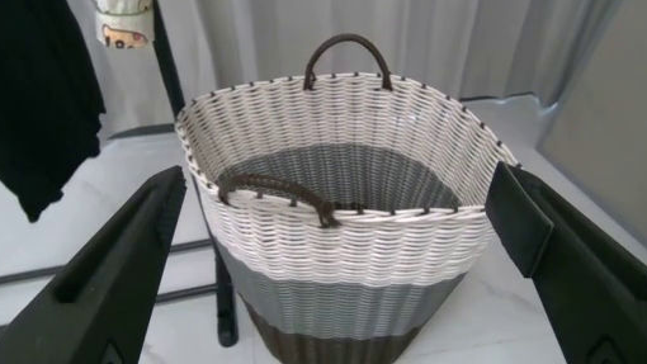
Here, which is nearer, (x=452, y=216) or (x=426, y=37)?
(x=452, y=216)

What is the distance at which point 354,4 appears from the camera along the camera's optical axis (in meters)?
1.268

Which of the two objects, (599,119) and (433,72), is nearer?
(599,119)

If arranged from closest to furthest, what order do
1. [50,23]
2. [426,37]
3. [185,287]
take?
[50,23] < [185,287] < [426,37]

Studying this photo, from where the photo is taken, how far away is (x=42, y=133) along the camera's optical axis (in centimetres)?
61.2

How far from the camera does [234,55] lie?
129.2 centimetres

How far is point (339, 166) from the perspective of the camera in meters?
0.831

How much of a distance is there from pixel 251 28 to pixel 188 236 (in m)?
0.621

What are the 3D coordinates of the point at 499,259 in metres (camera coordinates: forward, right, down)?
(0.979, 0.415, 0.183)

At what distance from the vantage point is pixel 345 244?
19.25 inches

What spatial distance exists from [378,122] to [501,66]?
102.1 centimetres

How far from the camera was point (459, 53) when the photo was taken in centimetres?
141.2

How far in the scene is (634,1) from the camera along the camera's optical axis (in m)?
1.006

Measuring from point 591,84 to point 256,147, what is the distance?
3.076ft

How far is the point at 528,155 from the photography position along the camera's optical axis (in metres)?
1.319

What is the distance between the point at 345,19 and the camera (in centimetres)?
129.2

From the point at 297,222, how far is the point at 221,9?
3.146 ft

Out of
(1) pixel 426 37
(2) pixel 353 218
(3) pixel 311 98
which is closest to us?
(2) pixel 353 218

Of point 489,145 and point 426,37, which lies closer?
point 489,145

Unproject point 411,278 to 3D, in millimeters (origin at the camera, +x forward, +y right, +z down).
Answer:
(534, 114, 125)

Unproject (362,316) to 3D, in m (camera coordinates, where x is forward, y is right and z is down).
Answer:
(0.598, 0.056, 0.196)

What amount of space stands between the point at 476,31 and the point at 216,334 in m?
1.260

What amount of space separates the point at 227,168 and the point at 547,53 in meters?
1.293
